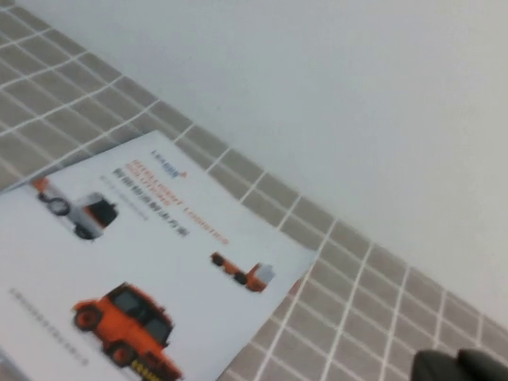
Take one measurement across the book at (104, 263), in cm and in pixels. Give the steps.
Actual size: about 20.3 cm
Endpoints: (13, 189), (227, 365)
Size in pixels = sqrt((227 - 13)^2 + (365 - 189)^2) = 277 px
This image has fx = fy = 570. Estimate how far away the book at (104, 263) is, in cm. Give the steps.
Distance = focal length * actual size / size in pixels = 570 * 20.3 / 277 = 41.8 cm
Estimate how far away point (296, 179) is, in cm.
61.9
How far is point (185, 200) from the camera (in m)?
0.52
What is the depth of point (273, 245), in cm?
54.0
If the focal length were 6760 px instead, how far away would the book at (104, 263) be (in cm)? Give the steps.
Distance = focal length * actual size / size in pixels = 6760 * 20.3 / 277 = 495.4 cm
